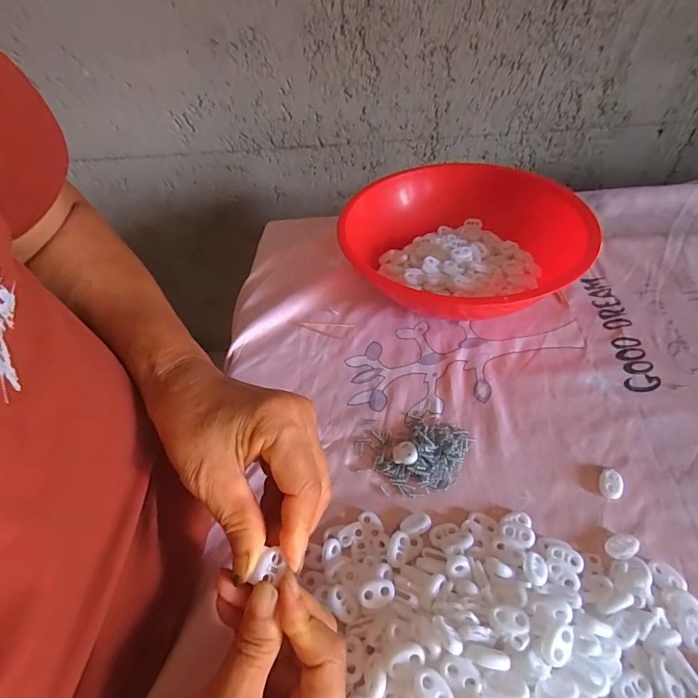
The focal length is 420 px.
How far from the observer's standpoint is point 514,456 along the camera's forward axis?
0.330 metres

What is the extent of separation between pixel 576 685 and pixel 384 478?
16.3 cm

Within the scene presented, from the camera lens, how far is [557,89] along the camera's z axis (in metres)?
0.644

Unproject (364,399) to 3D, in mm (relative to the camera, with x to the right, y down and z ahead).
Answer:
(15, 46, 380)

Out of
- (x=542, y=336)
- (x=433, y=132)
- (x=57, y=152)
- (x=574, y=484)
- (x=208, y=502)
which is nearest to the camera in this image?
(x=208, y=502)

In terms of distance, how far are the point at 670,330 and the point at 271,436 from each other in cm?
40.4

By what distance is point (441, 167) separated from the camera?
1.652 feet

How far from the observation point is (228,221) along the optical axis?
800 mm

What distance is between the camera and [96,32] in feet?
1.935

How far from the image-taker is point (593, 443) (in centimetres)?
32.9

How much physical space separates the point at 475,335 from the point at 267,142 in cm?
50.9

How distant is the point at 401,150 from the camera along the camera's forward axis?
0.715 metres

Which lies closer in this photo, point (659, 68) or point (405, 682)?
point (405, 682)

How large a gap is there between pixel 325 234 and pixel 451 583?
432mm

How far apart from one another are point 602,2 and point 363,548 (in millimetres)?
739

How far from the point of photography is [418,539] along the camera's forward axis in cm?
28.8

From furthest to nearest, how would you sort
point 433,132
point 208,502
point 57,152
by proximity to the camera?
point 433,132, point 57,152, point 208,502

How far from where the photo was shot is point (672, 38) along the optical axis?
59.1cm

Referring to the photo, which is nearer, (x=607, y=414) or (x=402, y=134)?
(x=607, y=414)

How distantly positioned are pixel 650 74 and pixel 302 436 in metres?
0.774

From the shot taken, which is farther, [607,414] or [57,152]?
[607,414]

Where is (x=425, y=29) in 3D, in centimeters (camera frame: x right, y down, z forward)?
(10.7, -44.3, 58.6)

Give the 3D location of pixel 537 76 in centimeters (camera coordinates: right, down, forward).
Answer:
(28.5, -41.2, 63.3)
